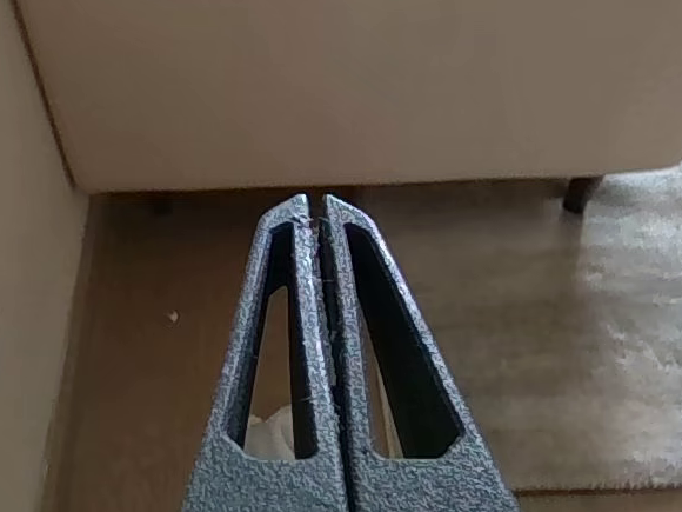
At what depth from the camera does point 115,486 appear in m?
0.919

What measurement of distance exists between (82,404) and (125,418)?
63mm

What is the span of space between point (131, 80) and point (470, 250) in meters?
0.564

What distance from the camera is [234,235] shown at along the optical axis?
1.181 m

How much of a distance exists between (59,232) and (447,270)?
55.6cm

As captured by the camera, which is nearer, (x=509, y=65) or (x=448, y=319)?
(x=509, y=65)

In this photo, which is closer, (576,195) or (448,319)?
(448,319)

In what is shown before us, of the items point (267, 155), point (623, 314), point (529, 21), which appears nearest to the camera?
point (529, 21)

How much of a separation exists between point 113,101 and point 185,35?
0.132 meters

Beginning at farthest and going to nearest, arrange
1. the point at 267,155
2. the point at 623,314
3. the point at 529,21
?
1. the point at 623,314
2. the point at 267,155
3. the point at 529,21

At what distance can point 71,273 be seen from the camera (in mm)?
1003

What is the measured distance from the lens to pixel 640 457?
988 millimetres

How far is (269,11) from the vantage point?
83.8 centimetres

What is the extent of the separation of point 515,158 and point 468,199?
19.7 centimetres

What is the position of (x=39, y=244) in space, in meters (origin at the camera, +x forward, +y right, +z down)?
(0.868, -0.356, -0.013)

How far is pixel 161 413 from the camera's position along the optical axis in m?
0.986

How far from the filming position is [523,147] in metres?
1.040

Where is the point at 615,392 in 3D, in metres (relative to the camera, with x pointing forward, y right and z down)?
(1.044, 0.352, 0.178)

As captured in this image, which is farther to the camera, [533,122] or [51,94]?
[533,122]

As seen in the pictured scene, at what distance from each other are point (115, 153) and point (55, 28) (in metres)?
0.194

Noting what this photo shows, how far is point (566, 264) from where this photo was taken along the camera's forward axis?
1.176 m

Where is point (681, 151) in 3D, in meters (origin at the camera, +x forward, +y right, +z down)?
(1.075, 0.444, -0.138)

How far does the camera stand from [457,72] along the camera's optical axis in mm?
934
